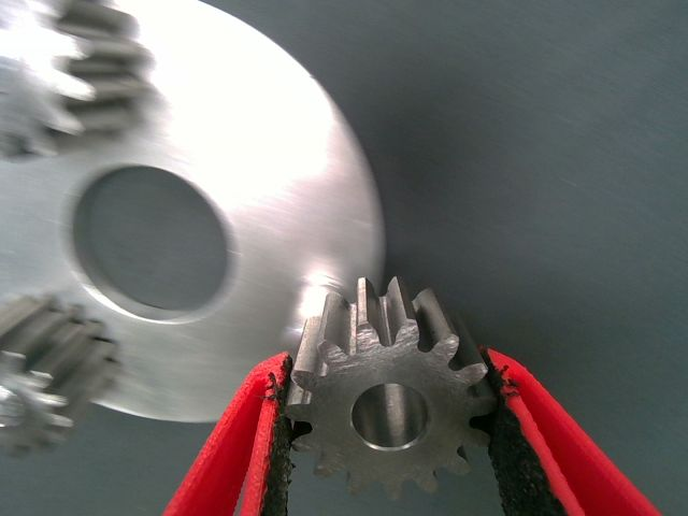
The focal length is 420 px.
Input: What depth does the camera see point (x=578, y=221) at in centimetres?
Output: 12.5
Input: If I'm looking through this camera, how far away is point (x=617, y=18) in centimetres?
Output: 10.4
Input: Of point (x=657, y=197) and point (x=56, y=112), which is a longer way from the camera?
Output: point (x=657, y=197)
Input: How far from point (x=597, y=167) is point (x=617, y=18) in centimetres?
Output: 3.7
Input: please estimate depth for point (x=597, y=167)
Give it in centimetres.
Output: 11.9
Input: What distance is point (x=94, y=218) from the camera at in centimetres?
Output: 12.5
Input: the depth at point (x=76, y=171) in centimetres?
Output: 11.7
